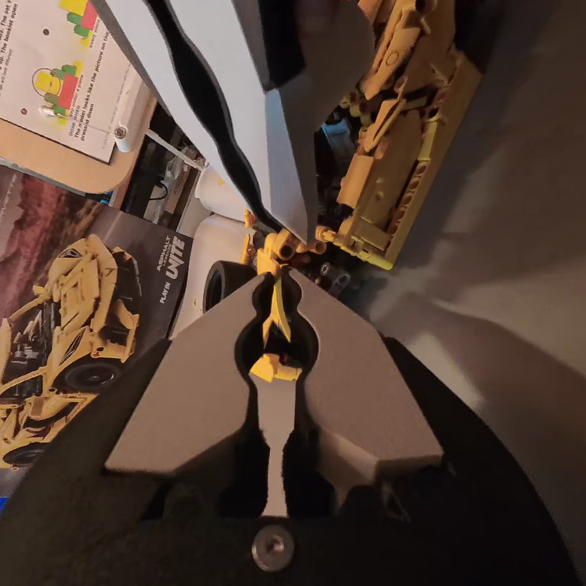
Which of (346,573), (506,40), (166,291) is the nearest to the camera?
(346,573)

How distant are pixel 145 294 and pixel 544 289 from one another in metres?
0.450

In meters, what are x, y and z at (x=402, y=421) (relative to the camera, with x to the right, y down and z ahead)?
(0.023, 0.027, 0.073)

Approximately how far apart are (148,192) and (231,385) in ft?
6.076

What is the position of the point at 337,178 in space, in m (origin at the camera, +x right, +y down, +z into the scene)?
(0.022, -0.058, 0.182)

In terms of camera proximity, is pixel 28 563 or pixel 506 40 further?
pixel 506 40

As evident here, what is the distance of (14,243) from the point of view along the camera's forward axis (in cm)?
39.9

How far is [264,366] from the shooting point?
19.3 centimetres

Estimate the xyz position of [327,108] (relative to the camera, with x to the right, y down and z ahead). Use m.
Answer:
(0.012, -0.063, 0.122)

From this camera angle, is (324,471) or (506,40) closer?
(324,471)

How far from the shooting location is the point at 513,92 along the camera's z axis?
0.159m

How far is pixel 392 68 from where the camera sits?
156mm

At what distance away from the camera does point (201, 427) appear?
7.0 cm

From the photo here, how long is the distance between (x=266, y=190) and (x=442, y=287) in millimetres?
90

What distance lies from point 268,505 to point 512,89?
249 mm

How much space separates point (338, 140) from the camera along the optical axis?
0.199 metres

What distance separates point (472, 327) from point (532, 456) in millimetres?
48

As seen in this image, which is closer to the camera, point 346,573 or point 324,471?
point 346,573

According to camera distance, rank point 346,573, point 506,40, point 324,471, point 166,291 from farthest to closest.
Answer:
point 166,291, point 506,40, point 324,471, point 346,573

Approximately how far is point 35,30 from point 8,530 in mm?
514

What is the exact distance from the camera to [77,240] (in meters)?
0.428

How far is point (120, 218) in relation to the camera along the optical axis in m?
0.450

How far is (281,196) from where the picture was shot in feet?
0.407
